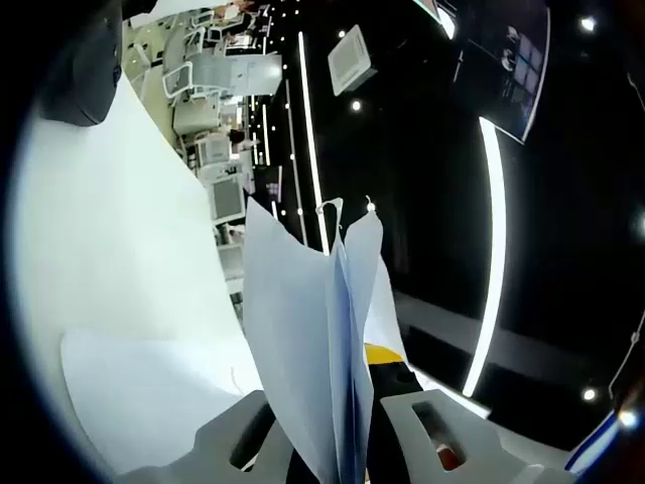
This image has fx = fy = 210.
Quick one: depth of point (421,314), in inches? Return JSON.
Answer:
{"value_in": 107.7}
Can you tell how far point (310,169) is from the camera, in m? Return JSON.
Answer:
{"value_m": 4.760}
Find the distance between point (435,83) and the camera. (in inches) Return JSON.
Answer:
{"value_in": 67.6}
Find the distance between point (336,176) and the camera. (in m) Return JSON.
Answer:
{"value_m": 3.712}
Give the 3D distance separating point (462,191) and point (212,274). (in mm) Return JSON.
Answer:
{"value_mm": 2230}
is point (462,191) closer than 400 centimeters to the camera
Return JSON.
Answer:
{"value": true}
